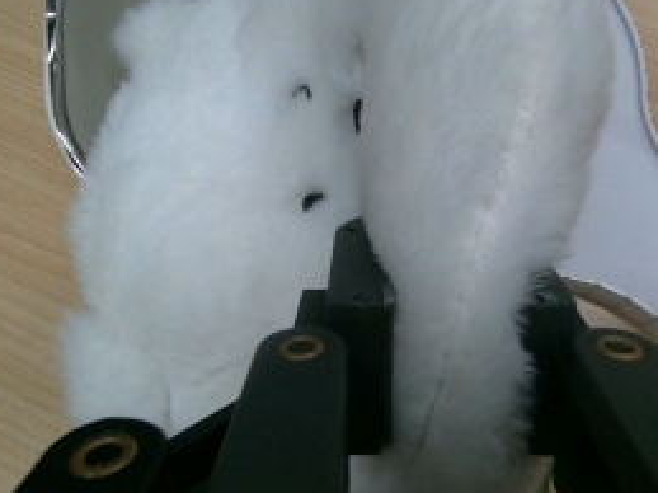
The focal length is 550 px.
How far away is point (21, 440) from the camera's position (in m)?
0.220

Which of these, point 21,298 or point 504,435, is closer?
point 504,435

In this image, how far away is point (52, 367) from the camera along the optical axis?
0.735ft

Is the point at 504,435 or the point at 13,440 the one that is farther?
the point at 13,440

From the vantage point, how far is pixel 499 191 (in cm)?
7.4

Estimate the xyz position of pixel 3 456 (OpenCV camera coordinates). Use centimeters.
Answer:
(-12.0, 7.8, 22.0)

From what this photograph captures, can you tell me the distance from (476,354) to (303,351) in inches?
0.94

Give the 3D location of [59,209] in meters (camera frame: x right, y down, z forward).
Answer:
(-0.111, -0.016, 0.241)

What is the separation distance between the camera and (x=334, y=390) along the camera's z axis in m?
0.065

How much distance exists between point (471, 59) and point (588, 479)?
0.057 meters

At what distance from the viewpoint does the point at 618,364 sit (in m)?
0.067

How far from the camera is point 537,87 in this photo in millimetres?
72

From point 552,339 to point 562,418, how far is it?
0.036ft

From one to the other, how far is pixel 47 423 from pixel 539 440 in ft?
0.654

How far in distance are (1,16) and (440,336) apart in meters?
0.287

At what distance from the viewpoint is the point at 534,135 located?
73 millimetres

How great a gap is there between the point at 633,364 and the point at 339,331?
0.129 ft

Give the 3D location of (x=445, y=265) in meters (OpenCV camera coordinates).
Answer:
(0.017, 0.003, 0.078)

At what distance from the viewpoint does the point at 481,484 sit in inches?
3.11

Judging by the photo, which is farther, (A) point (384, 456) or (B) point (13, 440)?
(B) point (13, 440)

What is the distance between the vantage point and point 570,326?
0.077 meters
